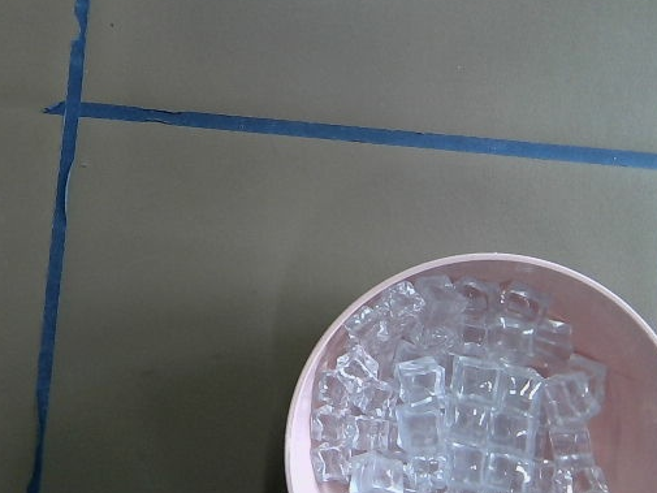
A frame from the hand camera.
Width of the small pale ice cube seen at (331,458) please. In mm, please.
21 mm
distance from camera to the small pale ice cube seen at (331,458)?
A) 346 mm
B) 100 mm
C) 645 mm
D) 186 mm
A)
